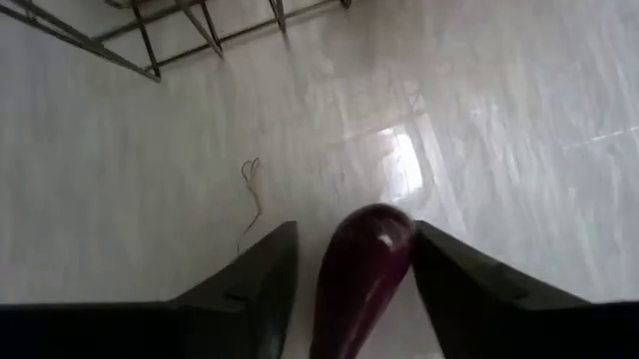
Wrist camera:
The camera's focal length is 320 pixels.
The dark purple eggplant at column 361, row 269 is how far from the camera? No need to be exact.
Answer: 4 inches from the camera.
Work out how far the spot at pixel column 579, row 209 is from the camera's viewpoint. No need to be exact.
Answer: It's about 5 inches away.
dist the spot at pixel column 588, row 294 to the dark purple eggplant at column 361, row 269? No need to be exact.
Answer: Somewhere around 3 inches.
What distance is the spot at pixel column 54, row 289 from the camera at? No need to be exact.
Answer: Its depth is about 5 inches.
